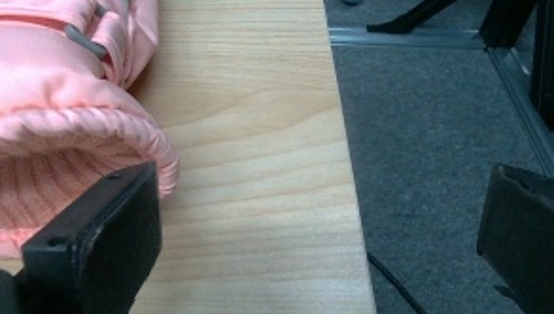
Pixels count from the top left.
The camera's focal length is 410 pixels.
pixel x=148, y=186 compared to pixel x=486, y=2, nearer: pixel x=148, y=186
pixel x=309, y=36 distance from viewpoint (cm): 20.7
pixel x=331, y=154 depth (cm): 15.9
